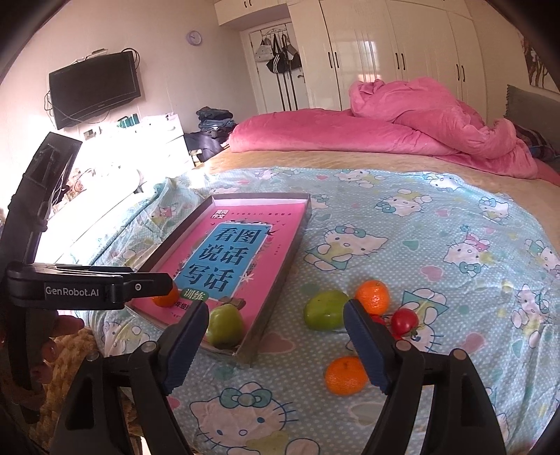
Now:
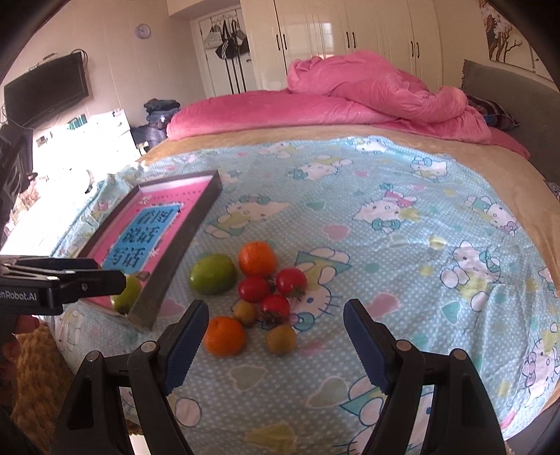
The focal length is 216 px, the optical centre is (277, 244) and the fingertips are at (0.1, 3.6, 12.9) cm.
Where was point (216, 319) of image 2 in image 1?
[344, 360]
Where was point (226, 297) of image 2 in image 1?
[340, 335]
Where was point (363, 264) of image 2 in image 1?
[457, 305]
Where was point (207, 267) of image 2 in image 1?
[328, 304]
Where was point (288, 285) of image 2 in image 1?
[404, 325]
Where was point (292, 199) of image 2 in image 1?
[388, 235]
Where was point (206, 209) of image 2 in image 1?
[300, 235]
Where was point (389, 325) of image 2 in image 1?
[478, 360]
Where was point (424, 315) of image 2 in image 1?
[501, 351]
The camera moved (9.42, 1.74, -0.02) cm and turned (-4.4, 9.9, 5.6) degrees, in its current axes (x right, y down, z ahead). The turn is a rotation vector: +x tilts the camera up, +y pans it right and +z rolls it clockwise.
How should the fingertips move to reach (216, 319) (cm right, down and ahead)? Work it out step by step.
Match in image 1: (344, 360)
Lens distortion: too large to triangulate
Depth by eye ≈ 18.2 cm
Right of the camera ≈ -5.5 cm
Down from the camera ≈ 6.8 cm
Offset = (right, down, depth) − fingertips = (-5.5, 6.8, 18.2) − (0.1, 3.6, 12.9) = (-5.6, 3.2, 5.3) cm
Between the fingers? no
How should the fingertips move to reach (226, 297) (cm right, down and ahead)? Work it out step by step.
Match in image 1: (340, 335)
Lens distortion: too large to triangulate
Depth by eye ≈ 22.5 cm
Right of the camera ≈ -5.6 cm
Down from the camera ≈ 5.7 cm
Offset = (right, down, depth) − fingertips = (-5.6, 5.7, 22.5) − (0.1, 3.6, 12.9) = (-5.7, 2.1, 9.6) cm
Between the fingers? no
